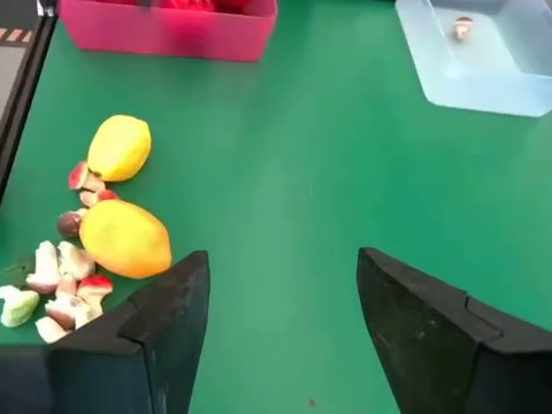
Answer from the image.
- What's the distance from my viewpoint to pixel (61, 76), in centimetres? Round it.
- 42 centimetres.
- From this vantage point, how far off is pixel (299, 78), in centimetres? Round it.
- 50 centimetres.
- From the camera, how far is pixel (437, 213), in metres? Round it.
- 0.42 metres.
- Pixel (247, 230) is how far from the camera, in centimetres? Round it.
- 36 centimetres.
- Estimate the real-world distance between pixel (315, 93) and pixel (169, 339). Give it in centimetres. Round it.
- 45 centimetres.
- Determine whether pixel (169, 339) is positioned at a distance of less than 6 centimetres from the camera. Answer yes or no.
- No.
